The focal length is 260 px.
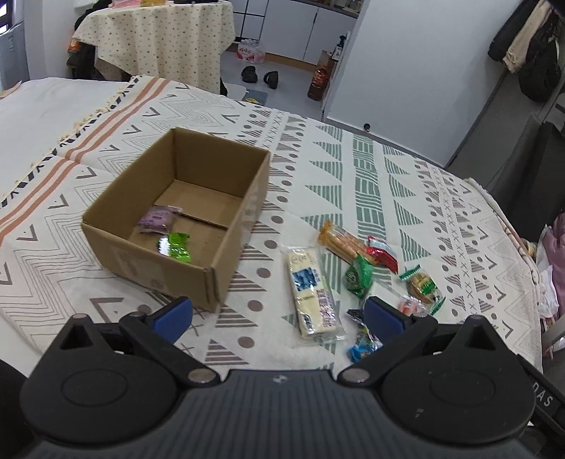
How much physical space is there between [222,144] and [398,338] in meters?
0.333

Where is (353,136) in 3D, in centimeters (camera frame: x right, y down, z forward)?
(19.5, -26.2, 63.6)

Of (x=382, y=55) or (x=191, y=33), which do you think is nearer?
(x=191, y=33)

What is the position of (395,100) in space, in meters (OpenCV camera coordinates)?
(0.705, -0.825, 1.331)

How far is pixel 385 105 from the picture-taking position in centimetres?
137.9

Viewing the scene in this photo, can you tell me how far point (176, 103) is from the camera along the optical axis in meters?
0.574

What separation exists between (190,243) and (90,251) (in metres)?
0.145

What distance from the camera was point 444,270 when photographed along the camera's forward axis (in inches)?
16.35

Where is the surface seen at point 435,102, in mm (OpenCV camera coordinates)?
(962, -818, 1255)

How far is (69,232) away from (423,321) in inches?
16.76

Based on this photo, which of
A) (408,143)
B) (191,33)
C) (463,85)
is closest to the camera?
(191,33)

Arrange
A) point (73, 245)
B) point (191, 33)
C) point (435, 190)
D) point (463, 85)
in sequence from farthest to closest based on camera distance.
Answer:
point (463, 85)
point (191, 33)
point (435, 190)
point (73, 245)

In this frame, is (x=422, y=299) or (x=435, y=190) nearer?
(x=422, y=299)

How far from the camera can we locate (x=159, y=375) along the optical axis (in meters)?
0.055

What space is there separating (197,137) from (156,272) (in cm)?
20.9

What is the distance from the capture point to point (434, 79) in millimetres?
1145

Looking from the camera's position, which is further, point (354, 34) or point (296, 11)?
point (296, 11)

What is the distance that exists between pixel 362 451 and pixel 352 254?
340 mm

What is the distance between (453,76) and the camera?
1.084m

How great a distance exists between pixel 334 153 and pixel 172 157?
0.357 m

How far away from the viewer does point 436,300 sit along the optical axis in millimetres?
339

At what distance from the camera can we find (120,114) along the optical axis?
0.511 metres

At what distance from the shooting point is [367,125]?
1510 mm
